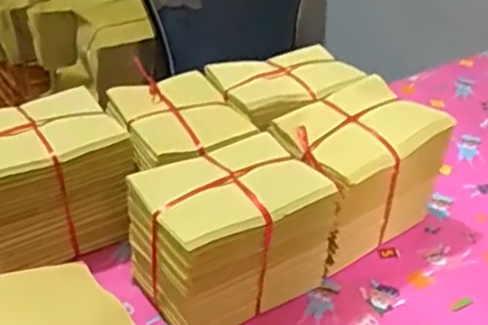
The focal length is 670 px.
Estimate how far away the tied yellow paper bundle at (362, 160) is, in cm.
74.5
